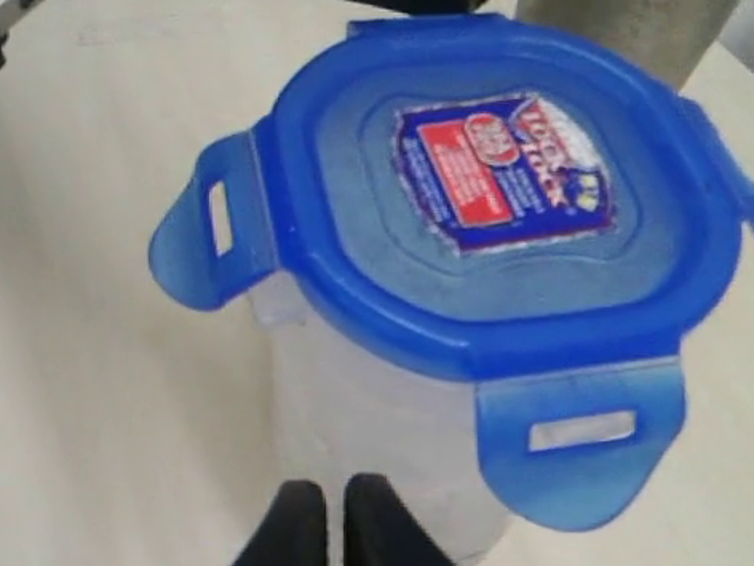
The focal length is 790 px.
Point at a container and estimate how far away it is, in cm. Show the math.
Location: (488, 219)
Edges: (229, 138), (685, 403)
Size in the image = √((685 - 229)² + (403 - 138)²) = 527 px
Actual size ≈ 9.1 cm
Depth = focal length · actual size / size in the image = 790 · 9.1 / 527 = 13.6 cm
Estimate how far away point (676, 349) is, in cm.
13.0
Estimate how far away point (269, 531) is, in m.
0.096
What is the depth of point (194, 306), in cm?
13.9
